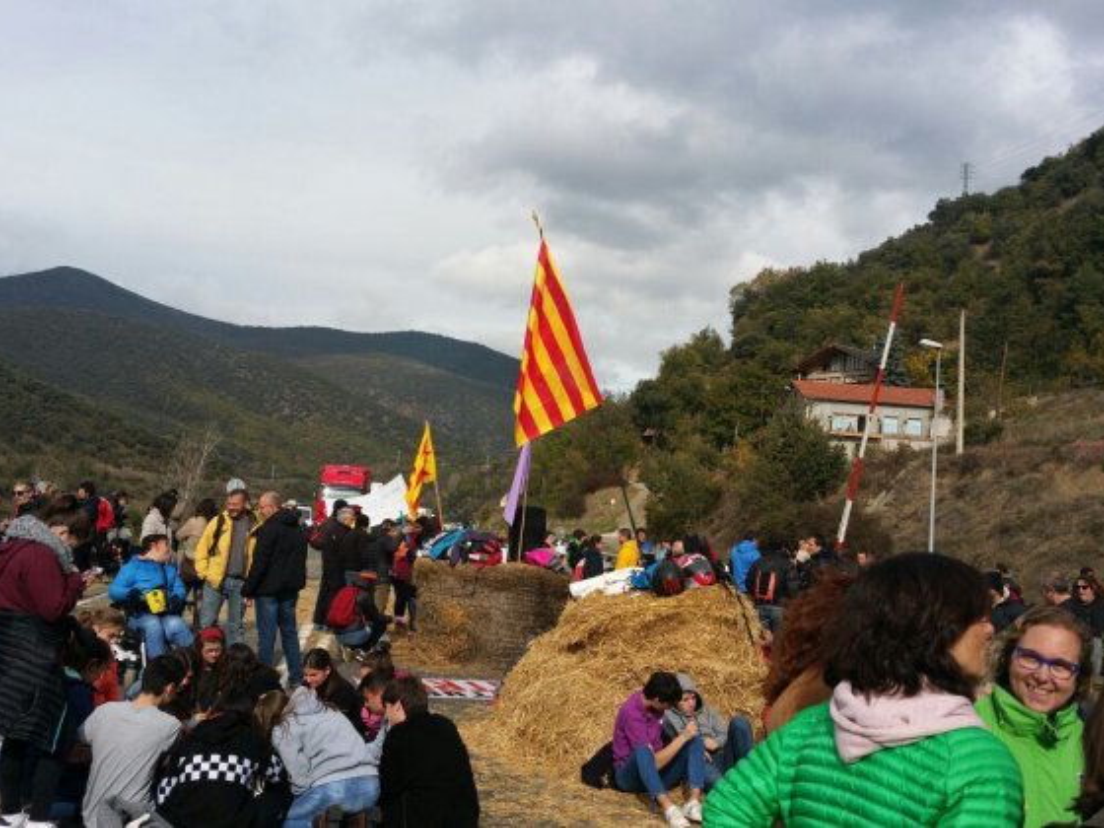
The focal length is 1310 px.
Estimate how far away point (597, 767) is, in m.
8.727
